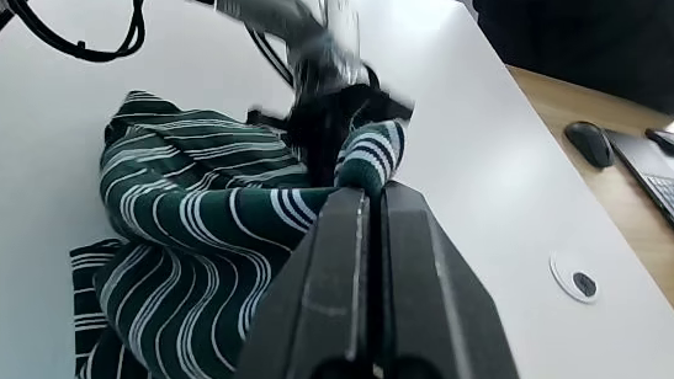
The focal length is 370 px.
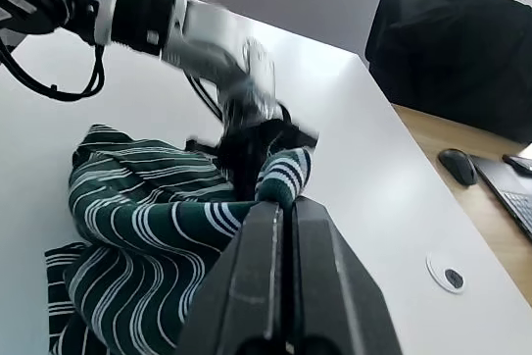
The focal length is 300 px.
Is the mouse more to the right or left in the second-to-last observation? right
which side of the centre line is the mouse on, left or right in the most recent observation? right
